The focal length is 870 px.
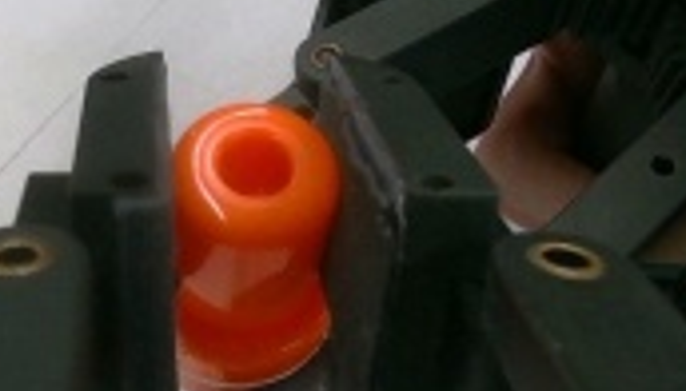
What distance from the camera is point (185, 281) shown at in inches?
4.01

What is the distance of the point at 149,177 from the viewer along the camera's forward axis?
8.2cm

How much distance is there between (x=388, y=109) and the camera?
9.7 cm

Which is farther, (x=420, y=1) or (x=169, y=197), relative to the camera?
(x=420, y=1)

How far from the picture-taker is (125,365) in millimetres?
82

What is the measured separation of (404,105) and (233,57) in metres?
0.202

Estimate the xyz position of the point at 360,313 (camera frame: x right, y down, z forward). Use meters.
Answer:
(0.001, 0.012, 0.092)

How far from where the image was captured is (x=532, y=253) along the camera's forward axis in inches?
3.10

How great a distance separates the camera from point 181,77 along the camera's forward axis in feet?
0.903

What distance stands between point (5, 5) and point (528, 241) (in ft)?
0.789

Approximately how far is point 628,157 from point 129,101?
0.068 m

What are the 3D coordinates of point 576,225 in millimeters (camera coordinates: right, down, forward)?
(29, 4, 120)

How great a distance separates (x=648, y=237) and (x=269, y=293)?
5.2 cm

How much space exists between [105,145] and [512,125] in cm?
11.5

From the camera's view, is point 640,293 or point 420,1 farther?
point 420,1

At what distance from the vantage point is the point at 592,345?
0.068m

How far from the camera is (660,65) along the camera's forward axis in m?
0.146

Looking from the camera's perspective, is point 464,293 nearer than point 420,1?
Yes

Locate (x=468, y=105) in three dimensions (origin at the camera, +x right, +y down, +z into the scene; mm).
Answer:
(22, -16, 164)

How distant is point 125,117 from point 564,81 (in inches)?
4.50

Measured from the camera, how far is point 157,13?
29.5 centimetres
